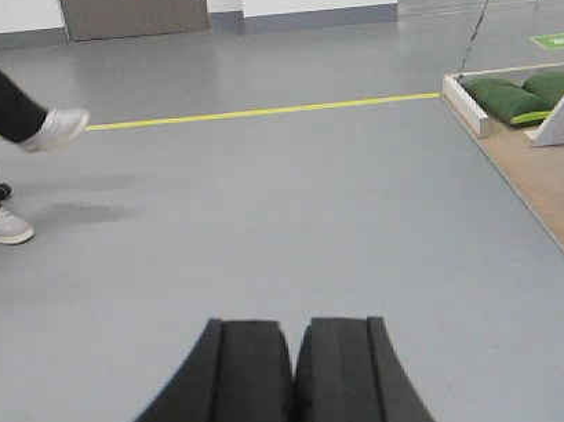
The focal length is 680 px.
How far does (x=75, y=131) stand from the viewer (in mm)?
2037

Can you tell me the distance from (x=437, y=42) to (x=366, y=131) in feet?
4.119

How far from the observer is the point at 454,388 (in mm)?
1330

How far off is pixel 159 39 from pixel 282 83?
1.326 metres

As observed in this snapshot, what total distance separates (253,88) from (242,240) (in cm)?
137.4

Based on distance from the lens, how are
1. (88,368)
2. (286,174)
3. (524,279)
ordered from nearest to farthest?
(88,368) → (524,279) → (286,174)

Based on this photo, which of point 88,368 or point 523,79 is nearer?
point 88,368

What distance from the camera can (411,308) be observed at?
1.565 m

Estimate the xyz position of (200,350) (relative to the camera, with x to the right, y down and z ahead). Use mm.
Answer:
(-14, 25, 121)

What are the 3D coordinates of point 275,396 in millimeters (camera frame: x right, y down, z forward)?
(-1, 29, 106)

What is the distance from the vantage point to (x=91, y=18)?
4.240 meters

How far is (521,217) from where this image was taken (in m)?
1.883

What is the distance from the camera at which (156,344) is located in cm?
154.1

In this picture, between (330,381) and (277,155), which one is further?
(277,155)

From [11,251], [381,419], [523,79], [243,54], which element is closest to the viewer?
[381,419]

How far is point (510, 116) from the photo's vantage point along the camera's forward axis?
237.1 cm

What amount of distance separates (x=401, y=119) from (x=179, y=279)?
1.232m

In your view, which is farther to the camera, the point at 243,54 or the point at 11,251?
the point at 243,54

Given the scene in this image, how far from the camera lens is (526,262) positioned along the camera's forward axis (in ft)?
5.531

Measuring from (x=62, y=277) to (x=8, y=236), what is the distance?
0.306 m

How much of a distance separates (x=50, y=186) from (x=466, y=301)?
4.866 ft

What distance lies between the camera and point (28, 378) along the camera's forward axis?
147.8cm

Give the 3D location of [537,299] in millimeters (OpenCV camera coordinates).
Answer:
(581, 203, 1550)
